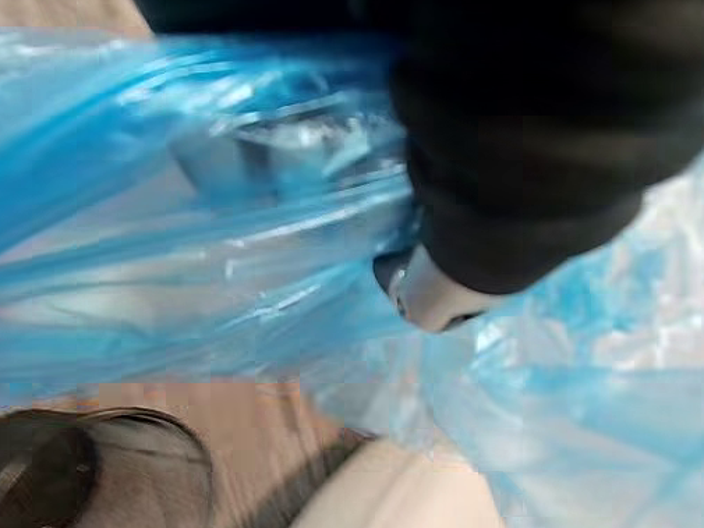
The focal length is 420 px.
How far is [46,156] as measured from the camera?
0.081 m

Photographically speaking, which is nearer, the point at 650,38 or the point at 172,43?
the point at 650,38

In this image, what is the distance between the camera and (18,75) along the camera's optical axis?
82 mm

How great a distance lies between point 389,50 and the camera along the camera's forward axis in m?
0.072

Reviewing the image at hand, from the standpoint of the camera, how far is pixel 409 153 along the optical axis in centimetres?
6.9

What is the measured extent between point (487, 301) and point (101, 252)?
0.083 metres

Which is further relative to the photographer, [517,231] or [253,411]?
[253,411]

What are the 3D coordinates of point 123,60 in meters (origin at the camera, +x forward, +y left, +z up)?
(0.077, 0.041, 0.036)

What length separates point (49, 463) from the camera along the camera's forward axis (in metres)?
0.516

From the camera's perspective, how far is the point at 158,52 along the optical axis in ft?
0.250

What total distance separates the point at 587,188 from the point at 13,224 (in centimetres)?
10.6

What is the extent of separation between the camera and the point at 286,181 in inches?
3.52

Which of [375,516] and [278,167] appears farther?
[375,516]

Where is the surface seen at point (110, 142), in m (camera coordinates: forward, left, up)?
(0.080, 0.045, 0.023)

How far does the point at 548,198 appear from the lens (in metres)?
0.056

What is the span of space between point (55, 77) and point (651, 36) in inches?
3.66

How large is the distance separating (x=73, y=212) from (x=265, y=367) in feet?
0.286

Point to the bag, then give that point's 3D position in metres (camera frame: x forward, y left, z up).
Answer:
[148, 215], at (0.092, 0.044, 0.010)
